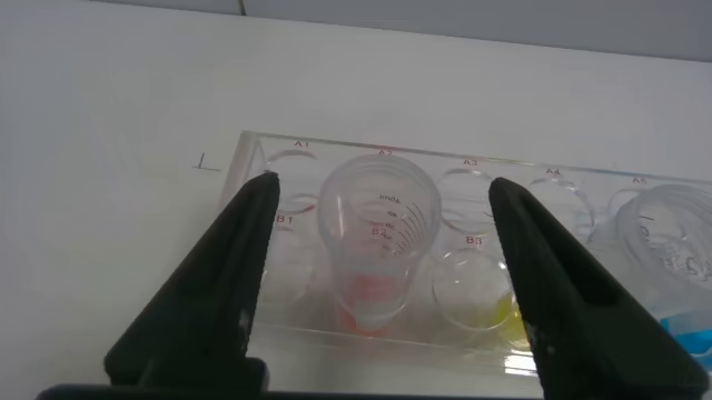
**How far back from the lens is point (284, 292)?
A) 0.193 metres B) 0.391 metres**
A) 0.193 metres

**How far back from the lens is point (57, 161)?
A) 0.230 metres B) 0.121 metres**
A) 0.230 metres

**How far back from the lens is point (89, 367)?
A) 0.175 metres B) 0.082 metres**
A) 0.175 metres

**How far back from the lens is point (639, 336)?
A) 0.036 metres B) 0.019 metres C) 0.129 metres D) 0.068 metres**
D) 0.068 metres

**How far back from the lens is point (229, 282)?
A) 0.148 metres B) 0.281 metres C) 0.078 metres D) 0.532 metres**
C) 0.078 metres

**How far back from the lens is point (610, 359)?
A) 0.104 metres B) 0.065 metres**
B) 0.065 metres

